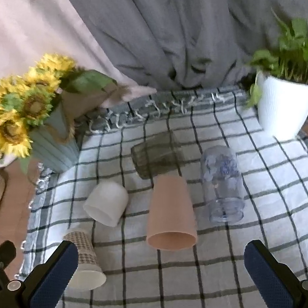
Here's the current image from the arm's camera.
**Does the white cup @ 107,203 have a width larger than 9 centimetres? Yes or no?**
no

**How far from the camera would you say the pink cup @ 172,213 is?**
around 28.2 centimetres

